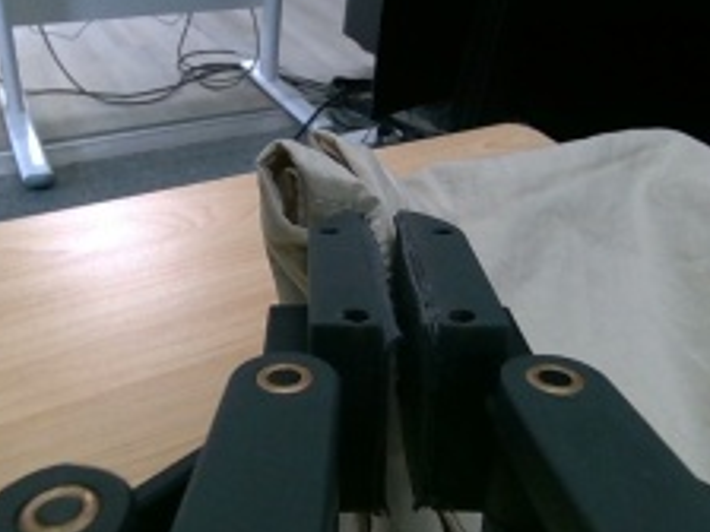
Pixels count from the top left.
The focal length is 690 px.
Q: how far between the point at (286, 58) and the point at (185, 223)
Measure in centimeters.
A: Roughly 208 centimetres
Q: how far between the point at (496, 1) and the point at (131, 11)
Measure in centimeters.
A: Roughly 97 centimetres
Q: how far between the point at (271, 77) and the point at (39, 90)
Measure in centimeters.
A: Roughly 69 centimetres
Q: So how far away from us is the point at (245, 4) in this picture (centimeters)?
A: Roughly 197 centimetres
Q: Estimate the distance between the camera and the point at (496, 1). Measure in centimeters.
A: Roughly 151 centimetres
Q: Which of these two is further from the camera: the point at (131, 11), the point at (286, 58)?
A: The point at (286, 58)
